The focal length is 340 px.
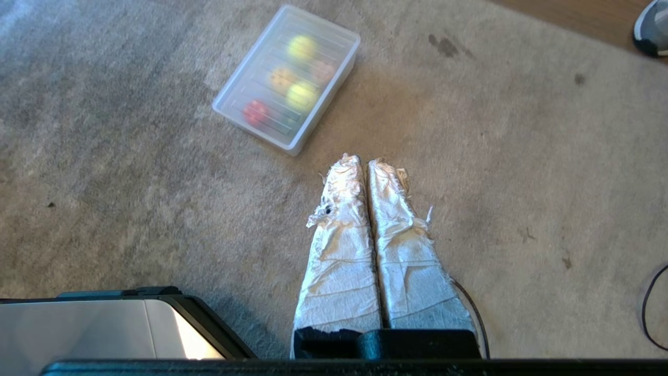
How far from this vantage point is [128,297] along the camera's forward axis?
384mm

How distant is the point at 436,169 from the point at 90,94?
0.758 meters

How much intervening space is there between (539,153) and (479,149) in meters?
0.117

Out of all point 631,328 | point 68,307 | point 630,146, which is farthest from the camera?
point 630,146

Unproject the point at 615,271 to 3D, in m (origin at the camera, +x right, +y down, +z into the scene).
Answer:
(0.508, 0.149, 0.601)

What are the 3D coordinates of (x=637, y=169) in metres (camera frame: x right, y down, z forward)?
(0.587, -0.038, 0.644)

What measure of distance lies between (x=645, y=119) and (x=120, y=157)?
3.519 feet

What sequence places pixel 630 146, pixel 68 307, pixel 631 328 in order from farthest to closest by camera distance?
pixel 630 146 → pixel 631 328 → pixel 68 307

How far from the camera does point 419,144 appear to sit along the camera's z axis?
2.188ft

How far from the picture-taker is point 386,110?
0.688 metres

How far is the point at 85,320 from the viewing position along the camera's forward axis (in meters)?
0.378

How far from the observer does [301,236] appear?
0.633 m

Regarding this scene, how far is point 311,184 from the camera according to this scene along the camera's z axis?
657 mm

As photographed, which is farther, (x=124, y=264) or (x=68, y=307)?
(x=124, y=264)

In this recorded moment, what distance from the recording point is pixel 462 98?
2.257ft

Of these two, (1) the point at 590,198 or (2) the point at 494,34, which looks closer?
(1) the point at 590,198

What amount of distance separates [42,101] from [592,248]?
1163 millimetres

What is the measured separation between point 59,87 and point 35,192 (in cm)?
23.9

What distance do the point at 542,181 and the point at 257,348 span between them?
2.014 feet

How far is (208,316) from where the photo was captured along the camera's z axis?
425mm

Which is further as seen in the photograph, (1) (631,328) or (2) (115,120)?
(2) (115,120)

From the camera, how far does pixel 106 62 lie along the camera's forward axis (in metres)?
0.747

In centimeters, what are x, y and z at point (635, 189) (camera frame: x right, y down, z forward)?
(57.5, 0.0, 63.5)
